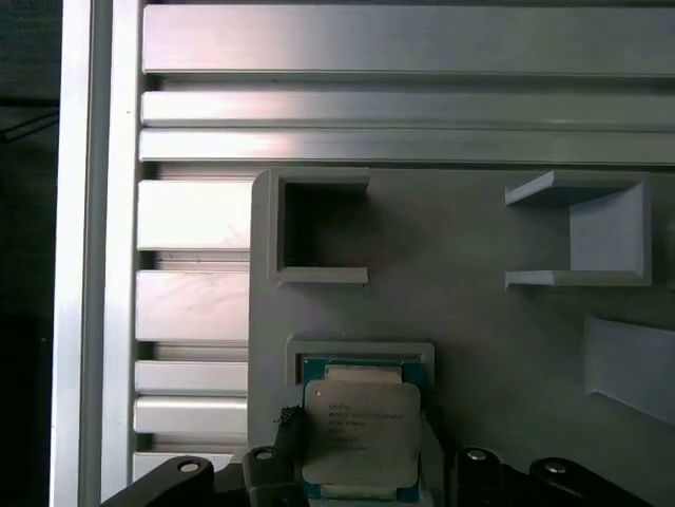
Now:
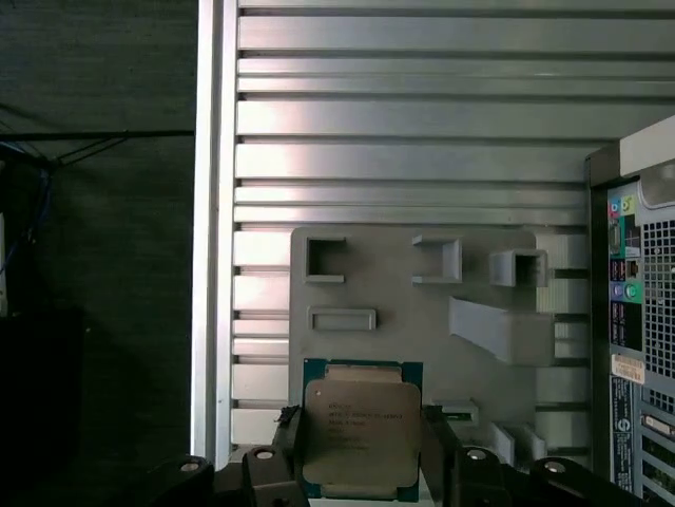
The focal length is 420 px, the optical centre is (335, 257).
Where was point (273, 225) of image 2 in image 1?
[220, 168]
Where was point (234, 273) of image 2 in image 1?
[139, 264]
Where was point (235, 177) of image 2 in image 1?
[143, 72]
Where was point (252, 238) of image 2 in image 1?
[177, 194]
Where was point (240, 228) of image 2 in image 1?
[153, 175]
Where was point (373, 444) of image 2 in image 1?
moved
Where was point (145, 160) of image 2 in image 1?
hidden
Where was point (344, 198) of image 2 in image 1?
[364, 111]
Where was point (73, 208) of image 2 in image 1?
[26, 195]
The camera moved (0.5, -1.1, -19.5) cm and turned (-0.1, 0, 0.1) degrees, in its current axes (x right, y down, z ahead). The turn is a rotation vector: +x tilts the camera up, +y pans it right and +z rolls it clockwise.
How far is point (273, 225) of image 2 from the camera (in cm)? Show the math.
Match in image 1: (220, 168)
Lens distortion: small
Corrected for the turn = (220, 168) rotated by (0.1, 0, -0.1) degrees = (220, 167)
Parallax in y = 167 - 225 = -58 px
Pixels from centre = 167 - 257 = -90 px
Depth = (focal length · move down - pixels from centre · move ahead) / parallax = (420 · (-1.1) - (-90) · (-19.5)) / (-58) = (-462 - 1755) / (-58) = -2217 / (-58) = 38.2 cm
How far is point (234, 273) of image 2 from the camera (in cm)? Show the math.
Match in image 1: (139, 264)
Lens distortion: small
Corrected for the turn = (139, 264) rotated by (0.1, 0, -0.1) degrees = (139, 264)
Parallax in x = 139 - 234 = -95 px
Pixels from centre = 139 - 335 = -196 px
Depth = (focal length · move right - pixels from centre · move ahead) / parallax = (420 · 0.5 - (-196) · (-19.5)) / (-95) = (210 - 3822) / (-95) = -3612 / (-95) = 38.0 cm
